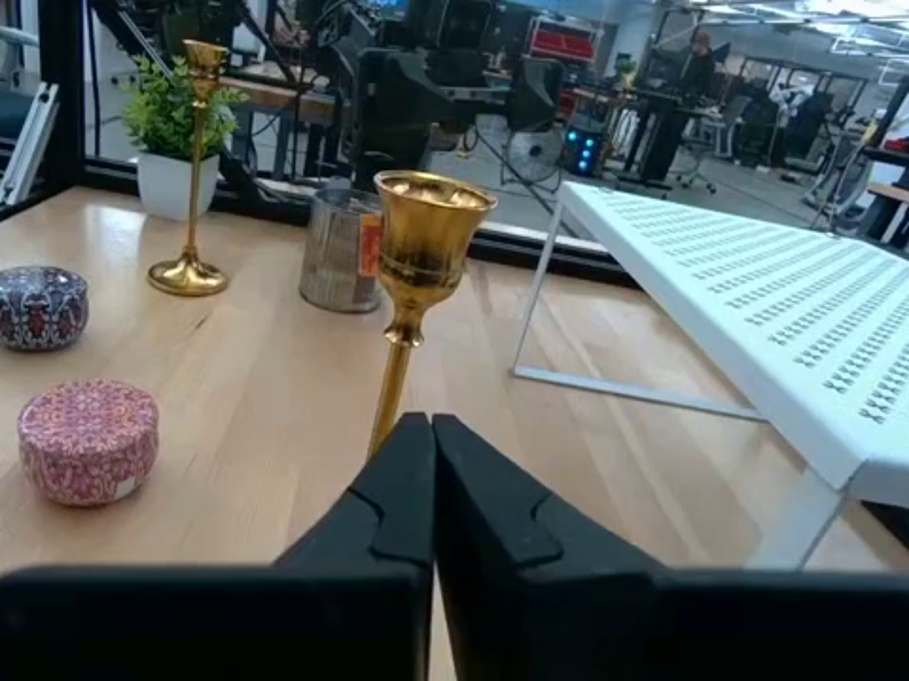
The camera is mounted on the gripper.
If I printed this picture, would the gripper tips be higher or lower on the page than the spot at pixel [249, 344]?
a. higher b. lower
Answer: b
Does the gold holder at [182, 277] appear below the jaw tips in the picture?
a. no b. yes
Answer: a
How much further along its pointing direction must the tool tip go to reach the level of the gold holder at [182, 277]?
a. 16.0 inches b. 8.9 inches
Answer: a
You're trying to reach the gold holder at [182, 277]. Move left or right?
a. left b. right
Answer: a
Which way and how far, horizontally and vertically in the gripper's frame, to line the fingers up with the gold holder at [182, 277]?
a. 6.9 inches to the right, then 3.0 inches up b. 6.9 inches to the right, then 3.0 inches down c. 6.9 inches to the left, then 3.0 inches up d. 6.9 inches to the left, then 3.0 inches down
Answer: d
